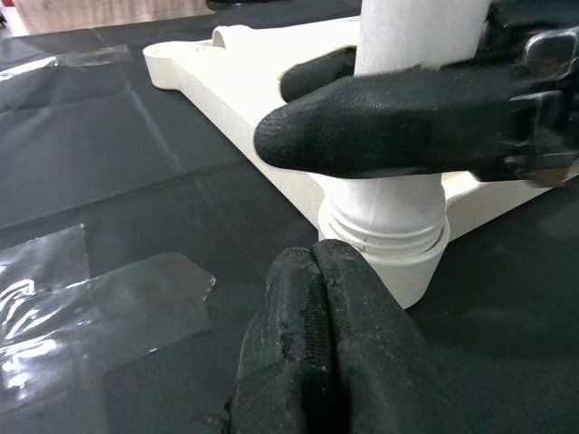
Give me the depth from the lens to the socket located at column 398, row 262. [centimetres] 13.6cm
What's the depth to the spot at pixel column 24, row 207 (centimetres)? 23.5cm
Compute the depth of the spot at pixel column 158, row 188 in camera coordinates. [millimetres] 252mm
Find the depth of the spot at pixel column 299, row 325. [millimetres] 62mm
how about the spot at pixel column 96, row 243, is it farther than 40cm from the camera no
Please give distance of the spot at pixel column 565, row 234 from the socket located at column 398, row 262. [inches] 5.4in
